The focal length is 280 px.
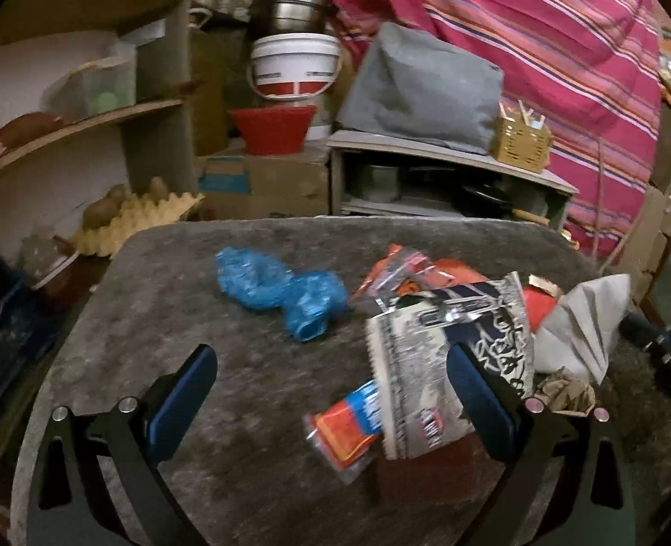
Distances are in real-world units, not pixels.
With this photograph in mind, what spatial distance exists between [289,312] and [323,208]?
463 millimetres

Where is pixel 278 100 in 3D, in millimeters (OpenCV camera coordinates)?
(-180, -547, 765)

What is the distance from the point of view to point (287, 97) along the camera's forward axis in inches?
29.72

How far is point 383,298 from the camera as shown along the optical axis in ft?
0.725

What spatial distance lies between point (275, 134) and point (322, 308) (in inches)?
23.64

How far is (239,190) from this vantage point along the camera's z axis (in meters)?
0.673

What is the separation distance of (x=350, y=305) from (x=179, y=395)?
202 millimetres

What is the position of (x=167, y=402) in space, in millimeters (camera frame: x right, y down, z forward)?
(-50, 39, 68)

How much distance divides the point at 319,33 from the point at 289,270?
0.916 m

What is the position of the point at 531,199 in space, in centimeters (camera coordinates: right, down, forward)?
(64.6, -23.9, 74.2)

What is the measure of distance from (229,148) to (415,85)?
0.584 m

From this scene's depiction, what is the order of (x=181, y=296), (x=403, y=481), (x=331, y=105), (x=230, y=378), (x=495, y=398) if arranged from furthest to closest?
(x=331, y=105) → (x=181, y=296) → (x=230, y=378) → (x=403, y=481) → (x=495, y=398)

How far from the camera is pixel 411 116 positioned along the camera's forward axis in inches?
28.51

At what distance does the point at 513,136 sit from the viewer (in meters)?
0.617

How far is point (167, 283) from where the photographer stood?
0.890 feet

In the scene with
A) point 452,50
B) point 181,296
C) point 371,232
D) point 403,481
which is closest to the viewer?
point 403,481

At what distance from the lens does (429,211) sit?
2.747ft

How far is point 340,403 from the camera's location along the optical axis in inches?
5.69

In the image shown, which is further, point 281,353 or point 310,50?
point 310,50

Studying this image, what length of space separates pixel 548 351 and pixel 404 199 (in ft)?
2.623

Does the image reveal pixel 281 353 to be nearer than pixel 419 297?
No

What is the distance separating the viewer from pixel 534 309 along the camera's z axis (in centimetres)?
20.6

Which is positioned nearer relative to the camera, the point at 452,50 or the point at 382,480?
the point at 382,480
